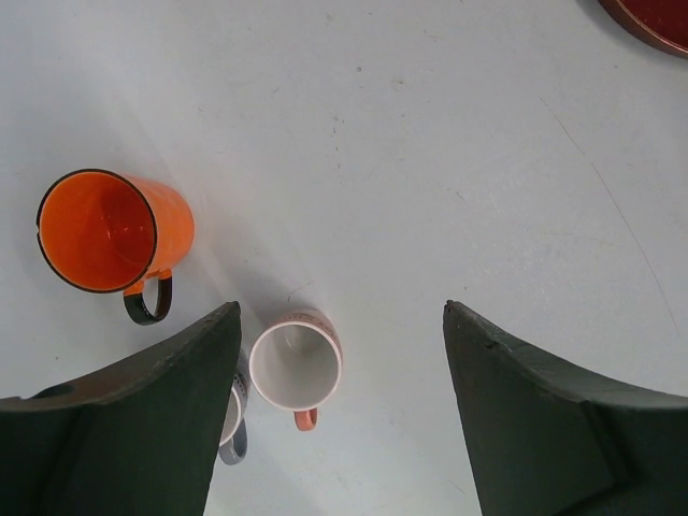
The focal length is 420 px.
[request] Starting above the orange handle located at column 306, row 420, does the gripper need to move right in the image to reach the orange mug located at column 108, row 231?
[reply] No.
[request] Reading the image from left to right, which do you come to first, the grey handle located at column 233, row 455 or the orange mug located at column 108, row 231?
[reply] The orange mug.
